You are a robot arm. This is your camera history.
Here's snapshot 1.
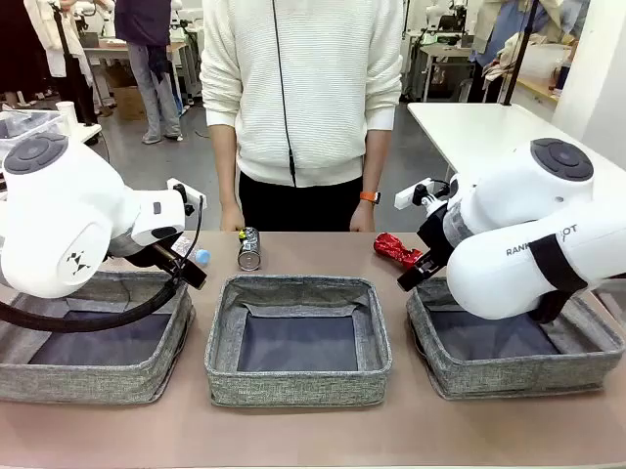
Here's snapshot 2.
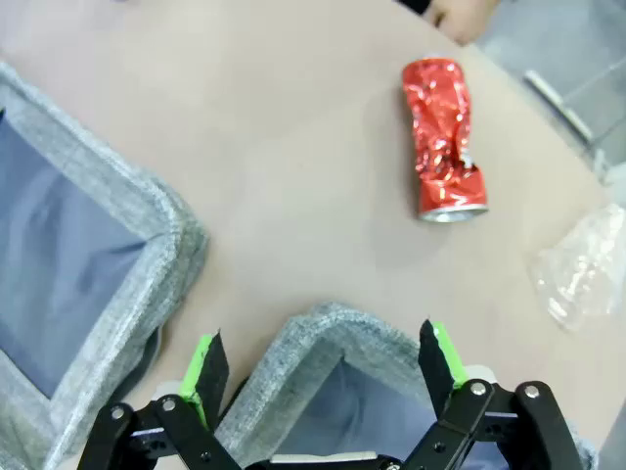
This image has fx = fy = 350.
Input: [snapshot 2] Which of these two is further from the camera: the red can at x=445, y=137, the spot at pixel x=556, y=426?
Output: red can at x=445, y=137
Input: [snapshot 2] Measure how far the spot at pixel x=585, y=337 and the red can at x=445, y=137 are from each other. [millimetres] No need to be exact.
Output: 259
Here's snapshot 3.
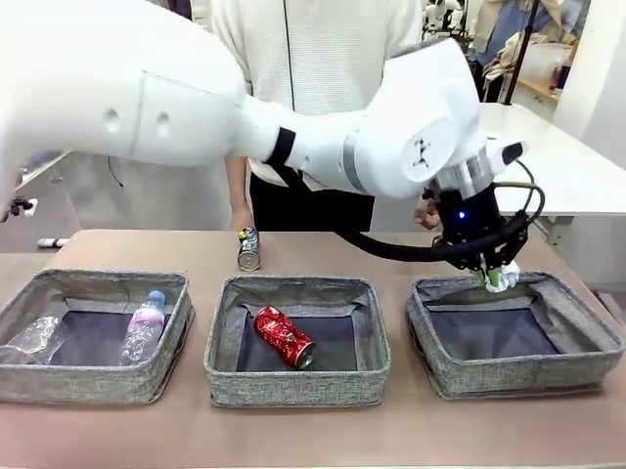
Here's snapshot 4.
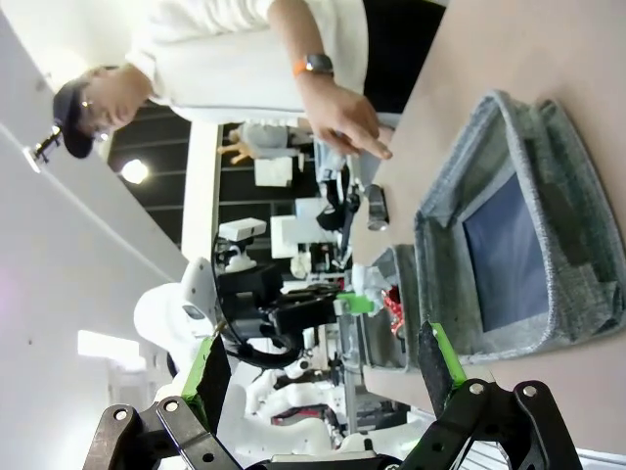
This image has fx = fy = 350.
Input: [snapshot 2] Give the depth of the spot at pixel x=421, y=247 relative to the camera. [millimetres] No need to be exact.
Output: 266
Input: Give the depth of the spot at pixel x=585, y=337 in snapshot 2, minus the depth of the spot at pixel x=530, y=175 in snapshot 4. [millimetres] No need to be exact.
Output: 60
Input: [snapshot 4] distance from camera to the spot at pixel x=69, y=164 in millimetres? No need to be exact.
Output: 2176
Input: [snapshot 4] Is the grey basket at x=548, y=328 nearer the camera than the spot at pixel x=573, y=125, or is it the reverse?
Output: grey basket at x=548, y=328
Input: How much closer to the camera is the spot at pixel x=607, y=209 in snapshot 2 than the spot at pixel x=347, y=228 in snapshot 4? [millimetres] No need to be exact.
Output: 1708
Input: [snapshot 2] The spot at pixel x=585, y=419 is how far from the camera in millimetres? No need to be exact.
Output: 272
